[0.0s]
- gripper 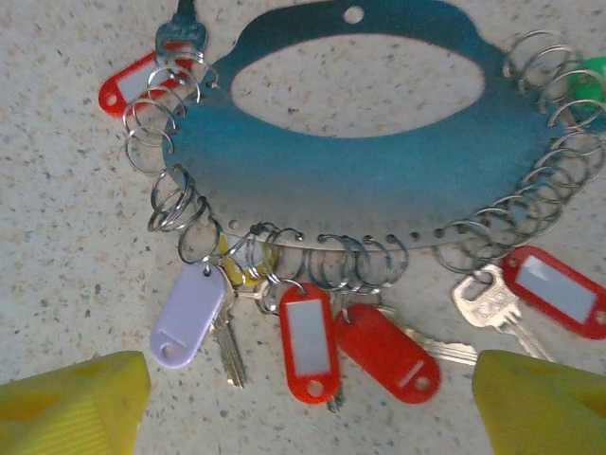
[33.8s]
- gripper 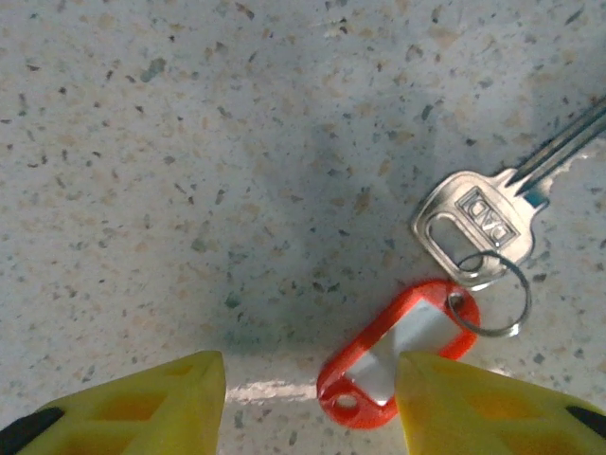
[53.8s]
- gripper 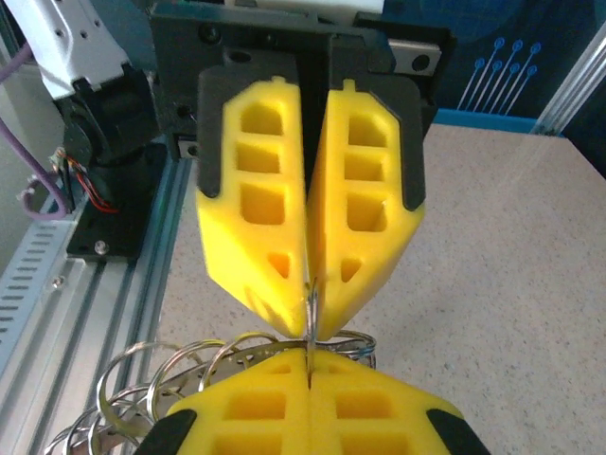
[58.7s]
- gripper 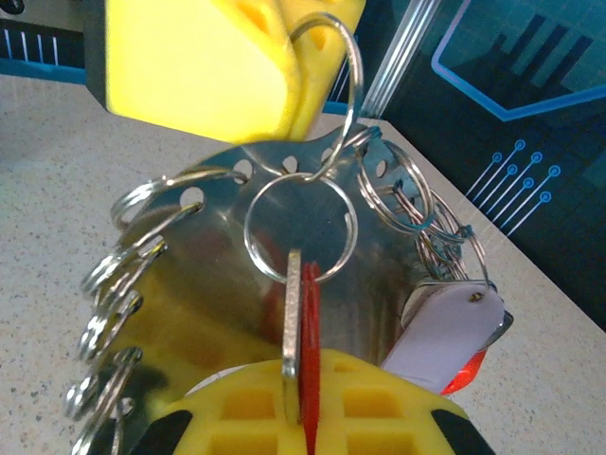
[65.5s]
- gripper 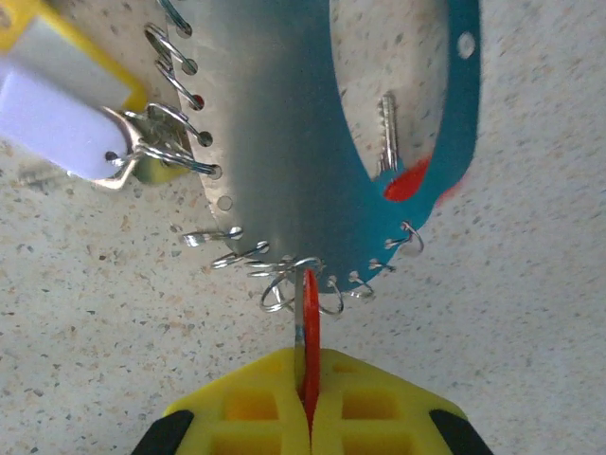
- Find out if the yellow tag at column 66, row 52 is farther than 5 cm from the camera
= Yes
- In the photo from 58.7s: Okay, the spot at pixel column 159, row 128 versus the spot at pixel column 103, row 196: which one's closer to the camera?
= spot at pixel column 103, row 196
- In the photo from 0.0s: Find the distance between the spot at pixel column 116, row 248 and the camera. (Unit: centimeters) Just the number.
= 17.0
